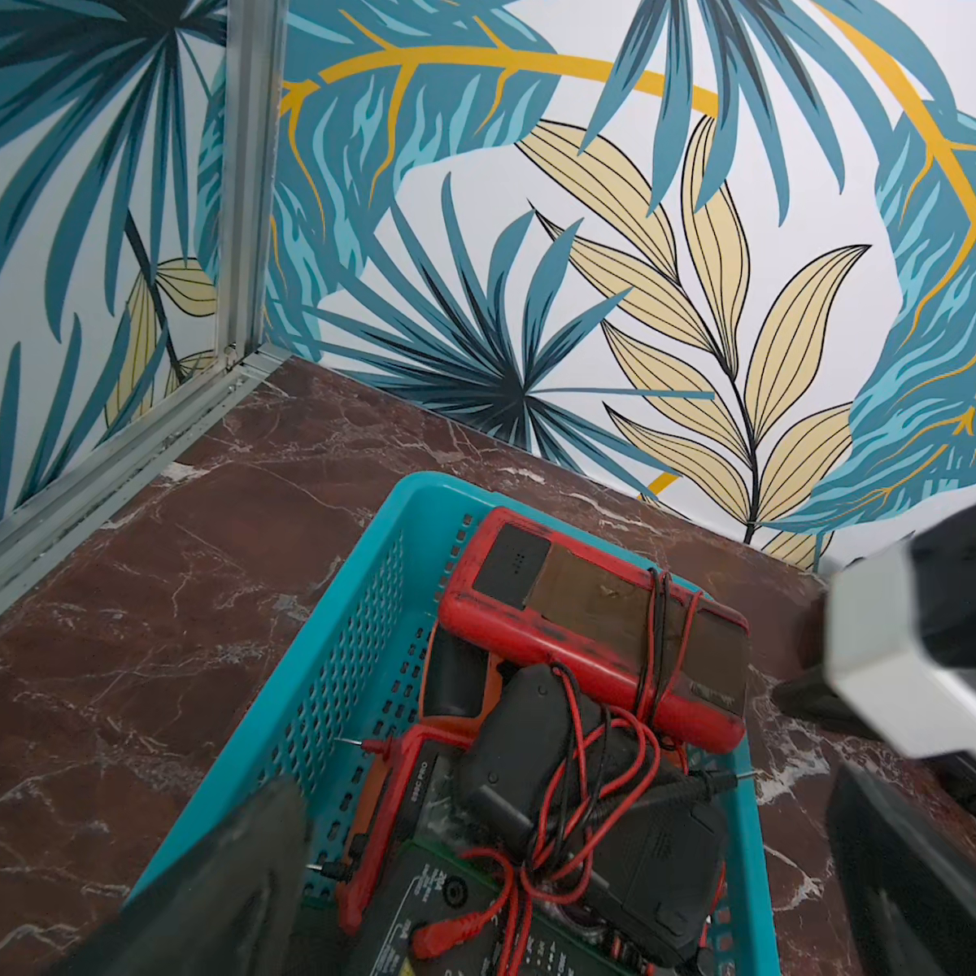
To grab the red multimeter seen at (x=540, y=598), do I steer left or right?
Confirmed: left.
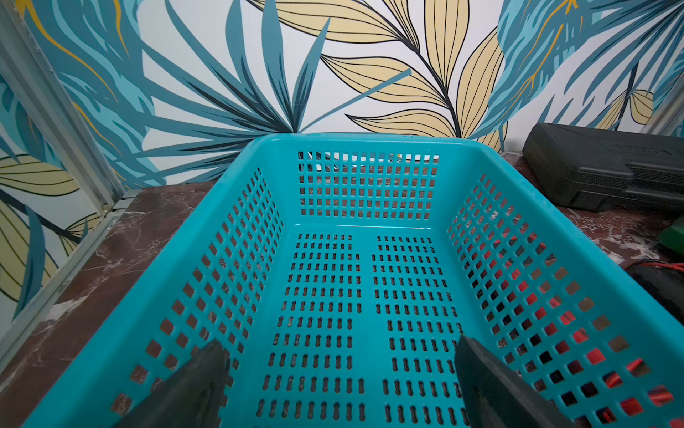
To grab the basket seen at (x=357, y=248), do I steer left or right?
Confirmed: right.
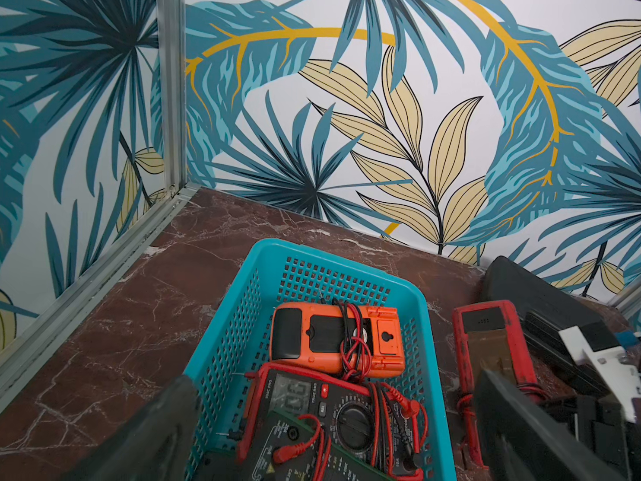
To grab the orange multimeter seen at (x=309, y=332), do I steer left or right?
Confirmed: left.
